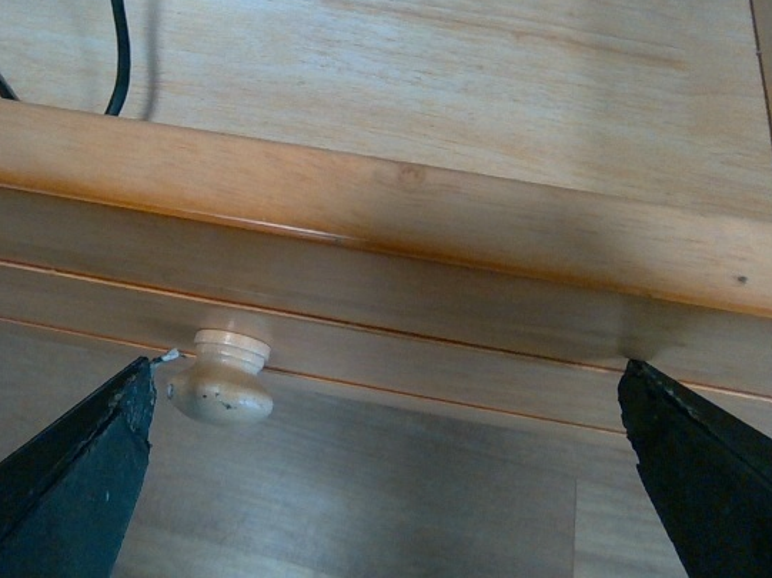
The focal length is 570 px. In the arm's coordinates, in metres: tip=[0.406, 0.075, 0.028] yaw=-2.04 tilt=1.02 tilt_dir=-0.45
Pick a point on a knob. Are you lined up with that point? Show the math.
Knob: pixel (220, 380)
Where the gripper would land if it went straight down: (347, 506)
Offset right in the picture ~ -0.029 m
Offset up in the picture ~ 0.000 m
Picture right, in the arm's axes = (cos(yaw), sin(yaw)) = (cos(-2.04), sin(-2.04)) = (-0.452, -0.892)
Picture up, in the arm's axes = (-sin(yaw), cos(yaw)) = (0.892, -0.452)
Move = offset right * picture right + offset up * picture up = -0.029 * (-0.452, -0.892) + 0.000 * (0.892, -0.452) = (0.013, 0.026) m
New position = tip + move = (0.406, 0.075) + (0.013, 0.026) = (0.419, 0.101) m
Distance to move = sqrt(0.013**2 + 0.026**2) = 0.029 m
Lined up (within 0.02 m)? 0.029 >= 0.02, so no
